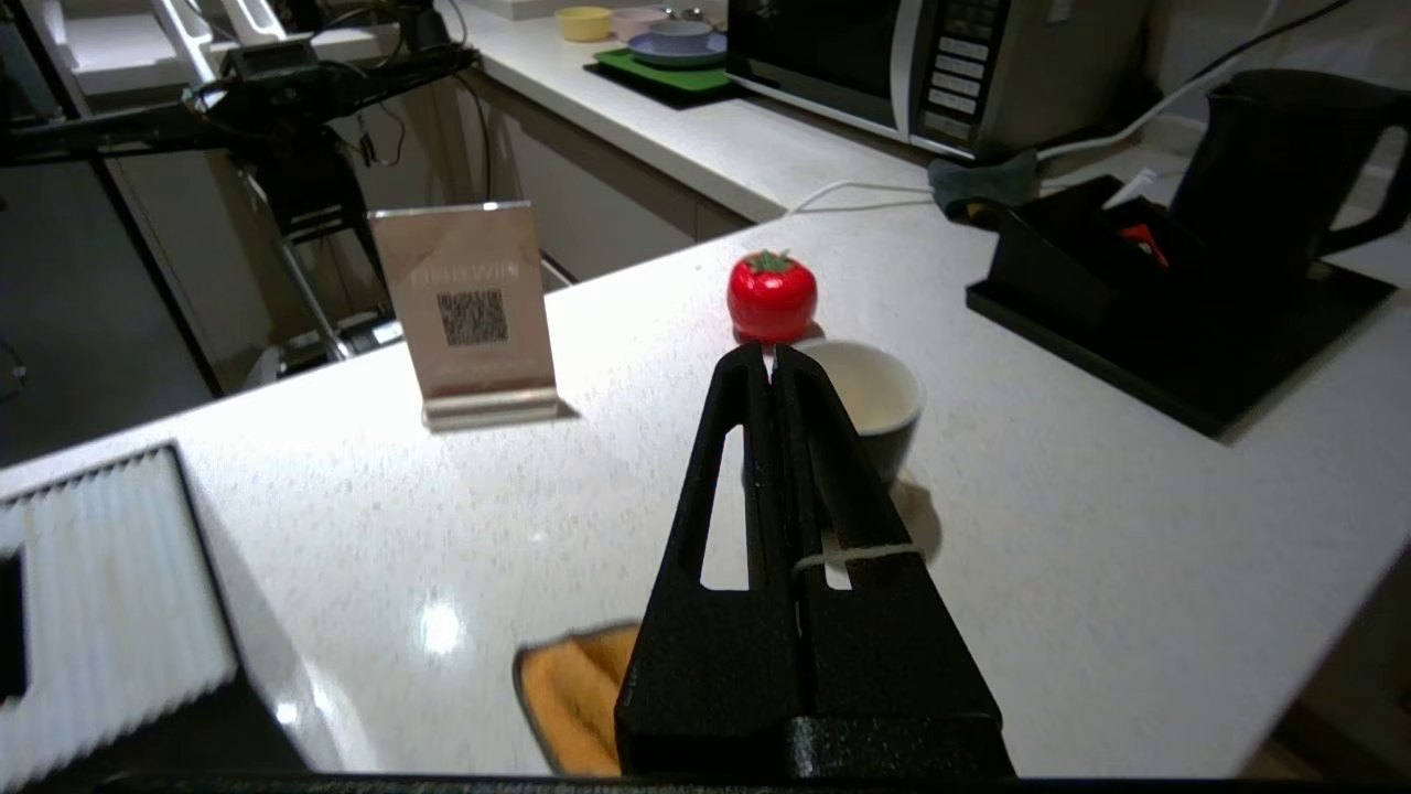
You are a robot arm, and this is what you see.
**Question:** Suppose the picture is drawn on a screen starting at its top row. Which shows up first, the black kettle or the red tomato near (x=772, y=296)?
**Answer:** the black kettle

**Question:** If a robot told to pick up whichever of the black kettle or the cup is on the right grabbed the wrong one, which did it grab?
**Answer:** the cup

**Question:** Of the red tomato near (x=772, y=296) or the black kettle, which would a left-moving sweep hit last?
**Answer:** the red tomato

